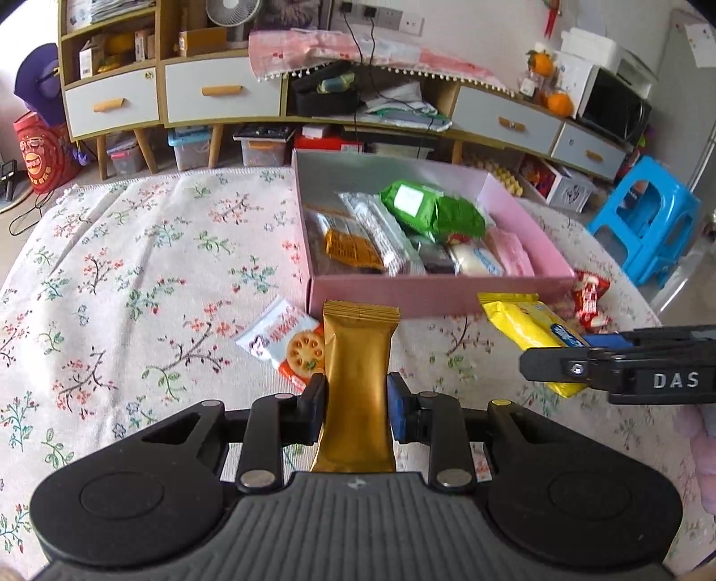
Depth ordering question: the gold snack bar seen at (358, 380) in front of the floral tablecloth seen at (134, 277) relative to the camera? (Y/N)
Y
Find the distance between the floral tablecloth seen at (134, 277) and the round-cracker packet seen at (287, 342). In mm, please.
149
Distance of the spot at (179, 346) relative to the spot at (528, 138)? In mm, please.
1293
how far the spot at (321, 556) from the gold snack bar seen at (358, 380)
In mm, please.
109
